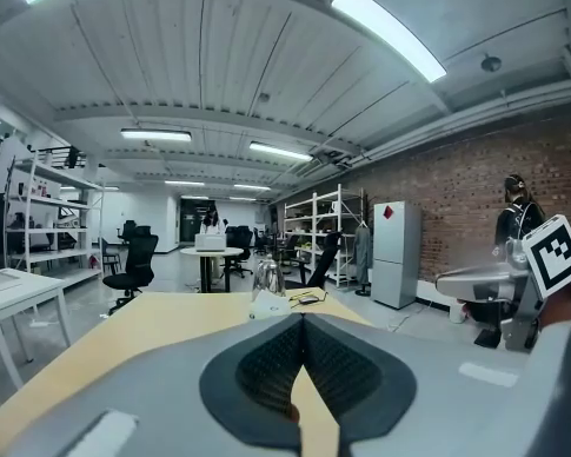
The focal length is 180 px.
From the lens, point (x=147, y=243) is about 2.09 metres away.
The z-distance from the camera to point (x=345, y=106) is 2.15 metres.
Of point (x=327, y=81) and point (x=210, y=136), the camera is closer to point (x=327, y=81).
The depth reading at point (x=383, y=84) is 1.60 metres.
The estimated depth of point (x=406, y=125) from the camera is 2.31 metres.
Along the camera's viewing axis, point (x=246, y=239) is 4.22 metres out.
